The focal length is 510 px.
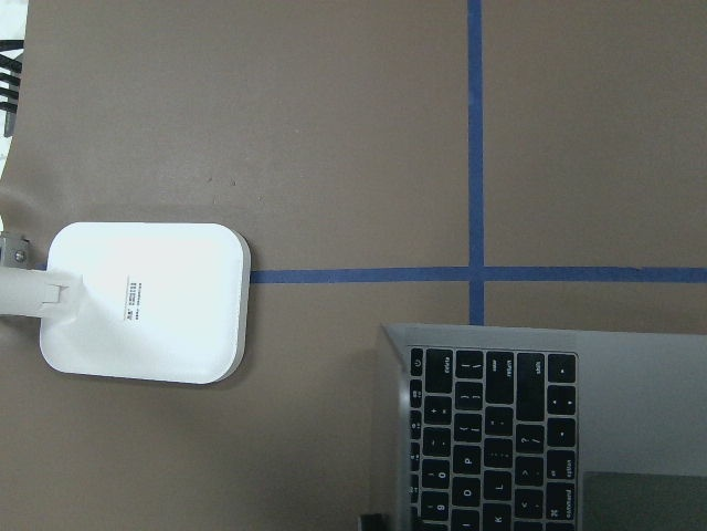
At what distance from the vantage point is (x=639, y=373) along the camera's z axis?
32.4 centimetres

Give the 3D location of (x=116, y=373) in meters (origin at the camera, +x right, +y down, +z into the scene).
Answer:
(-0.184, 0.082, 0.398)

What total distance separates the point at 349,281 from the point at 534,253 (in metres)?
0.131

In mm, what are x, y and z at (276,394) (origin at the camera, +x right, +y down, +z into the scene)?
(-57, 94, 380)

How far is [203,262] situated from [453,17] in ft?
0.865

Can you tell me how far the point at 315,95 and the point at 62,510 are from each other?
38.5 centimetres

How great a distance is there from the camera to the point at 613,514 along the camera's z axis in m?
0.319

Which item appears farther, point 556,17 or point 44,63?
point 44,63

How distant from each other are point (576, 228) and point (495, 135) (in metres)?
0.086

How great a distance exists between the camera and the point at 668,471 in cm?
31.5

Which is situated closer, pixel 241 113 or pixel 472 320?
pixel 472 320

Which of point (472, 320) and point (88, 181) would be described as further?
point (88, 181)

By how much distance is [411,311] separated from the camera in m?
0.366

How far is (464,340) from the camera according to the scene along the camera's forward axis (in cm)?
34.9

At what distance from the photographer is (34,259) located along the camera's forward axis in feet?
1.437

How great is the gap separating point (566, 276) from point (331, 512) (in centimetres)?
23.1

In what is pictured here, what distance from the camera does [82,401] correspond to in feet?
1.355

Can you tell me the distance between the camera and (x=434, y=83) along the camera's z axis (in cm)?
38.1

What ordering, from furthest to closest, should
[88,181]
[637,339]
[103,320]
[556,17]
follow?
[88,181] → [103,320] → [556,17] → [637,339]

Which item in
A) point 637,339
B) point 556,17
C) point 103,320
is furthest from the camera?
point 103,320

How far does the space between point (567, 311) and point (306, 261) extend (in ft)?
0.613

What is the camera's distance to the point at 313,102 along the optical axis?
1.313ft

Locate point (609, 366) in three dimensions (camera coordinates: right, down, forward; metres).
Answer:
(0.164, 0.063, 0.328)
